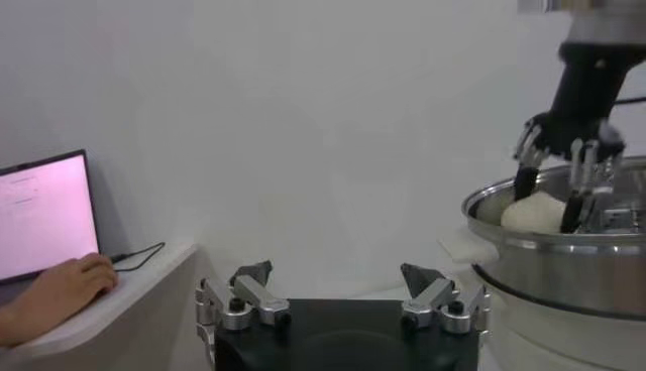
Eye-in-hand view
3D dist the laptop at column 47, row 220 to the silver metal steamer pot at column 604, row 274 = 93.2 centimeters
